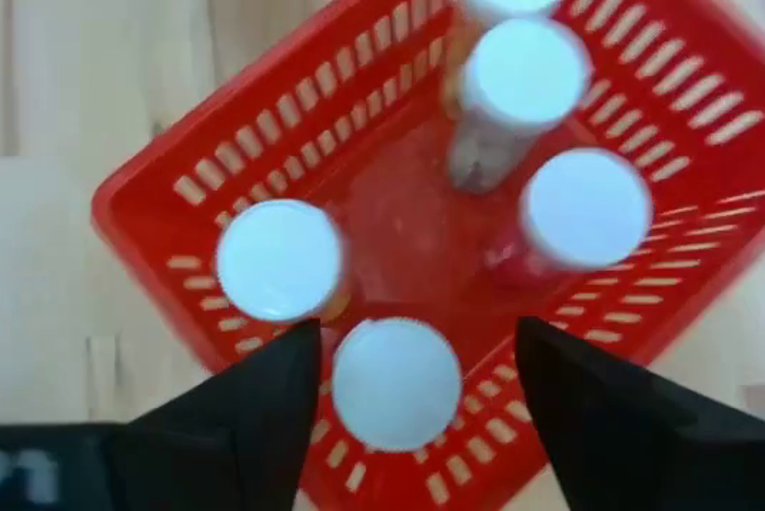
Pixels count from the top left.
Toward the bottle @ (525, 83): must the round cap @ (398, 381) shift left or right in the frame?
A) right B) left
A
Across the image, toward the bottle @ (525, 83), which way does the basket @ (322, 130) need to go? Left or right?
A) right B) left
A
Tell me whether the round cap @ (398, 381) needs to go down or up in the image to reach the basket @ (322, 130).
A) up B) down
A
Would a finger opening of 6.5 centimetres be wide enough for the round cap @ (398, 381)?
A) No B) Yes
B
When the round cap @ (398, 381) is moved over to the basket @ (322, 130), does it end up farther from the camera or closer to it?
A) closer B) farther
B
